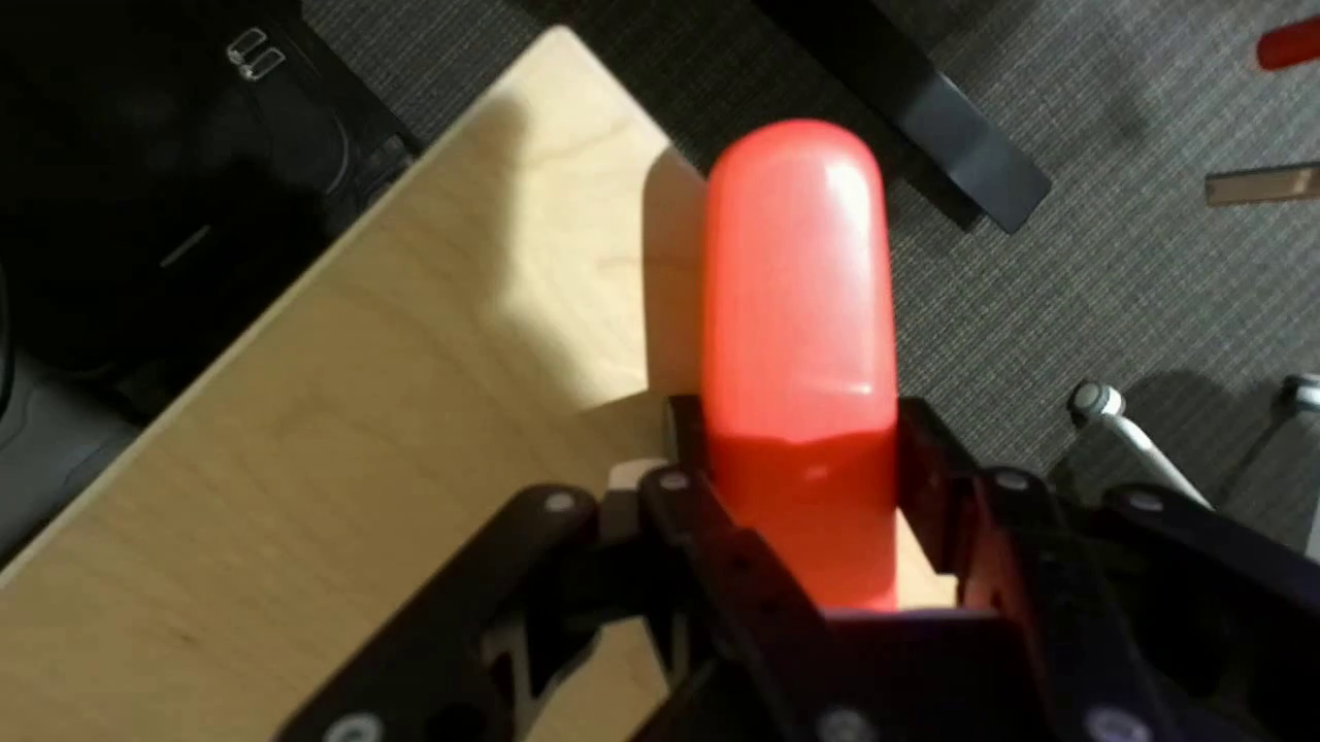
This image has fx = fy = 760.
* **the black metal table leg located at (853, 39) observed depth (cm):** 88.5
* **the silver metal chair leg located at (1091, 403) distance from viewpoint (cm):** 104.8
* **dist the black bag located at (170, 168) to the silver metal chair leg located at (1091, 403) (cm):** 110.5
